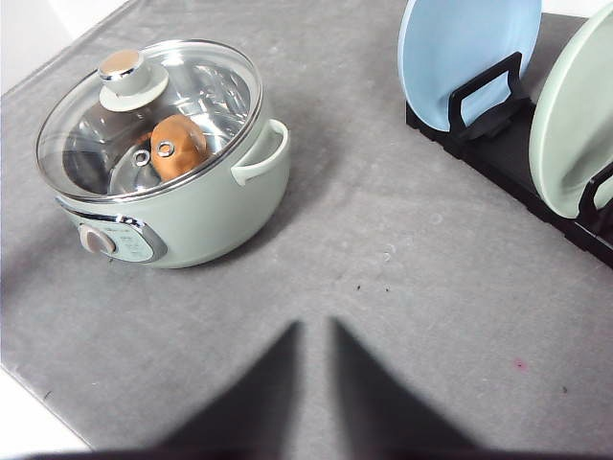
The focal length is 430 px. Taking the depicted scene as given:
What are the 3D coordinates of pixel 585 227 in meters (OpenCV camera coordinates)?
(0.257, -0.001, 0.414)

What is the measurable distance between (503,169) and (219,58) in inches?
13.25

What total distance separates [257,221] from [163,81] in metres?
0.166

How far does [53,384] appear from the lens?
442 mm

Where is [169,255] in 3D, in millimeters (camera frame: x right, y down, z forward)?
(-149, 27, 444)

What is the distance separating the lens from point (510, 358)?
38.0 cm

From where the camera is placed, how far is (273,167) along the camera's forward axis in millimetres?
406

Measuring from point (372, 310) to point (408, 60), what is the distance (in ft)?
0.850

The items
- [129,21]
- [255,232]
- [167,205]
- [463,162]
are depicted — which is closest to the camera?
[167,205]

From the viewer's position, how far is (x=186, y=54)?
50.0 cm

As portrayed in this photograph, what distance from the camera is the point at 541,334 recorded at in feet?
1.271

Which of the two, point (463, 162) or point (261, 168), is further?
point (463, 162)

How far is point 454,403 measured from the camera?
0.367 meters

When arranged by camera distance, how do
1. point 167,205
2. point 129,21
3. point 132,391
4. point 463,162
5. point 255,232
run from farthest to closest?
point 129,21 → point 463,162 → point 255,232 → point 132,391 → point 167,205

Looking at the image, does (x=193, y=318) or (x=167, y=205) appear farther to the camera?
(x=193, y=318)

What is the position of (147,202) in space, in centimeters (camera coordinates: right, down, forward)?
(-14.9, -2.3, 38.8)

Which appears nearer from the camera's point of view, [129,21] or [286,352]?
[286,352]

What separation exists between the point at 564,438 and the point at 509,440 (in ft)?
0.138

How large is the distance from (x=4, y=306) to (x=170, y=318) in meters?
0.218

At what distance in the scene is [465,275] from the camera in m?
0.432

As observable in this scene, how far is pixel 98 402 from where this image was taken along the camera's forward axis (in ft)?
1.386

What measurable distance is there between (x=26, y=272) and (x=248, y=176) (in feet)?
1.102

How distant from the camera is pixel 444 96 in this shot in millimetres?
514
